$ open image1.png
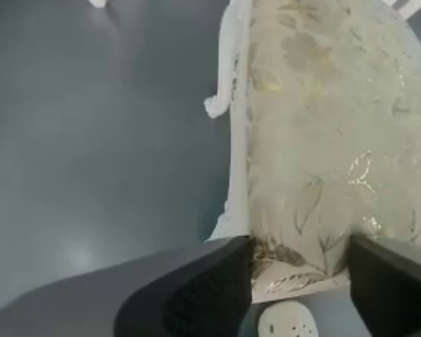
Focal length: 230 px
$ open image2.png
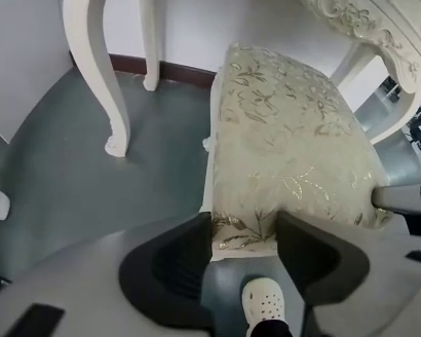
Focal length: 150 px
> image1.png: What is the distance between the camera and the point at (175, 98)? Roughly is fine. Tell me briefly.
Maybe 60 cm.
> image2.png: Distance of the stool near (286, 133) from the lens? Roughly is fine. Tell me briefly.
Its depth is about 11 cm.
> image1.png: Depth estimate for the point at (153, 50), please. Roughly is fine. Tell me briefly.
Around 64 cm.
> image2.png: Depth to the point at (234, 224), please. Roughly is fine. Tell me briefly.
10 cm from the camera.
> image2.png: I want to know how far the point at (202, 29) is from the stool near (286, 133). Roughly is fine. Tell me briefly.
Looks like 69 cm.
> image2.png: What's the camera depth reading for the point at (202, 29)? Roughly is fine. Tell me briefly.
I'd estimate 51 cm.
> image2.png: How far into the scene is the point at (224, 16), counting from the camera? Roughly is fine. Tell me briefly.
It's 45 cm away.
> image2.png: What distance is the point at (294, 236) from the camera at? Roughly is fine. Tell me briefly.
I'd say 7 cm.
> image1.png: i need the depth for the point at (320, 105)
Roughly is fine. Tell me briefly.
Around 10 cm.
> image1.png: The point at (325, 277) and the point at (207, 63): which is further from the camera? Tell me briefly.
That would be the point at (207, 63).
